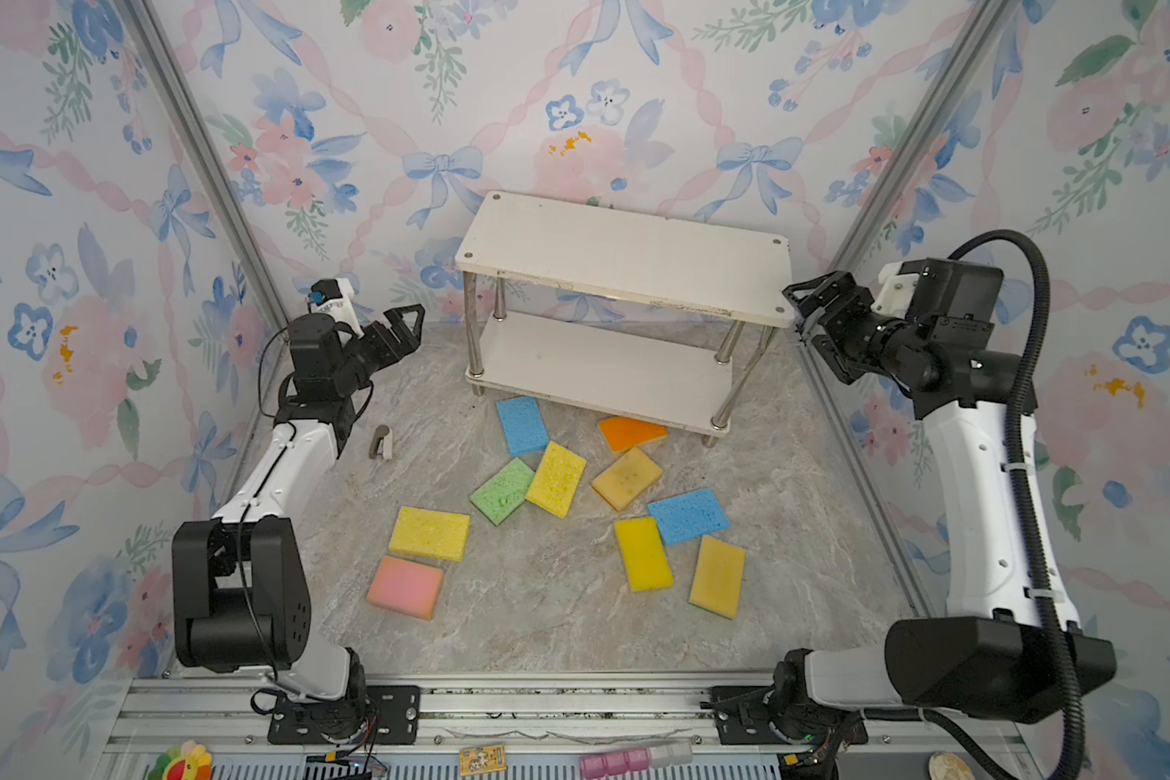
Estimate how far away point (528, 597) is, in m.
0.86
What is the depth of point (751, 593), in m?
0.87
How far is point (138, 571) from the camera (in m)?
0.79
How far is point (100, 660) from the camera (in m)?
0.72
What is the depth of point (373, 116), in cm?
91.9
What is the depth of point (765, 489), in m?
0.98
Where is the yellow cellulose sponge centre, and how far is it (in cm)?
(553, 485), 95.7 cm
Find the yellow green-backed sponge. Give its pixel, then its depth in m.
(717, 587), 0.853 m
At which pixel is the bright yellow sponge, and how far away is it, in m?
(643, 544), 0.909 m
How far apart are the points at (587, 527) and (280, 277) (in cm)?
80.9
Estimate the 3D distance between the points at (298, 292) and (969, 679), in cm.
120.2
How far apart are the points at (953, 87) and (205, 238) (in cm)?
124.5
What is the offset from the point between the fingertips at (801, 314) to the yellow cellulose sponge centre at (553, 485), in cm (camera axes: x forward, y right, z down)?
22.0, -31.8, 27.1
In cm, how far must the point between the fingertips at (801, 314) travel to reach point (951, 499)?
33.0
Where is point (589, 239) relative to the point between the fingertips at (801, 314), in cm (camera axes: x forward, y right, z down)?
14.0, -26.6, -13.8
